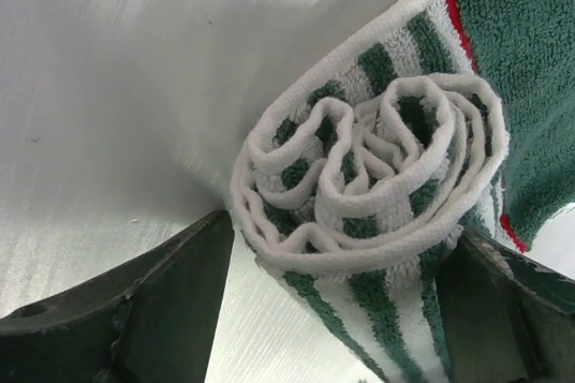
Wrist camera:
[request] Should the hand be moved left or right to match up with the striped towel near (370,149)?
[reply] Right.
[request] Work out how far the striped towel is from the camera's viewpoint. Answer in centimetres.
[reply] 12 cm.
